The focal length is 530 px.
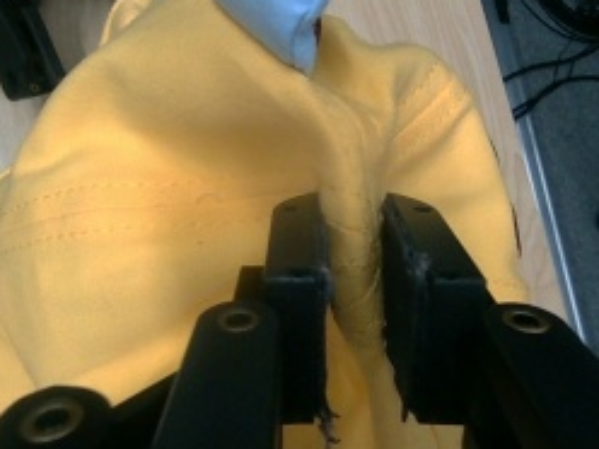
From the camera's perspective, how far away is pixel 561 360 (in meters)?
0.063

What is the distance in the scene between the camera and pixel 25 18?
30.3 centimetres

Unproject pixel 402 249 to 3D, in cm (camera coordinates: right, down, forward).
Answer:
(1.7, 0.4, 8.6)

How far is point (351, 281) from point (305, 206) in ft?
0.057

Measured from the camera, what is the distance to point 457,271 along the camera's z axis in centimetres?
7.7

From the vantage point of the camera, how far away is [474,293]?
7.5 cm

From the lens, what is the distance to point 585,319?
130.5cm

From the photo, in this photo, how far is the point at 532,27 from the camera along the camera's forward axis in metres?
1.456

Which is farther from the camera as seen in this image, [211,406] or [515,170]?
[515,170]

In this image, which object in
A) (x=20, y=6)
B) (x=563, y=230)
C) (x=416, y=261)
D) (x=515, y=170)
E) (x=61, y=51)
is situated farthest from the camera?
(x=563, y=230)

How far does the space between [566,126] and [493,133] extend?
1.089m

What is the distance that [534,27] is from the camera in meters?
1.461

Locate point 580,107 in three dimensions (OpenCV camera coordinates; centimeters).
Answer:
(78.8, -32.8, 145.8)

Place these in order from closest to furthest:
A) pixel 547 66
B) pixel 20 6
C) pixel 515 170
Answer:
1. pixel 20 6
2. pixel 515 170
3. pixel 547 66

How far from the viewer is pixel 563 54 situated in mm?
1479

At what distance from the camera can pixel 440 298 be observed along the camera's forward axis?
0.076m

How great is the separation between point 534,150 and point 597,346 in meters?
0.514

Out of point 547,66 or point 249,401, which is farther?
point 547,66

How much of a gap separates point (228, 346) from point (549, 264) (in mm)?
490

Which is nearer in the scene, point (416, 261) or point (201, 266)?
point (416, 261)

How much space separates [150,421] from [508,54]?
153.5 centimetres

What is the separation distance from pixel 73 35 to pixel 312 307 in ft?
1.235

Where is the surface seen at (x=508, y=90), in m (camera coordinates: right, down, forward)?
(0.551, -0.354, 1.376)
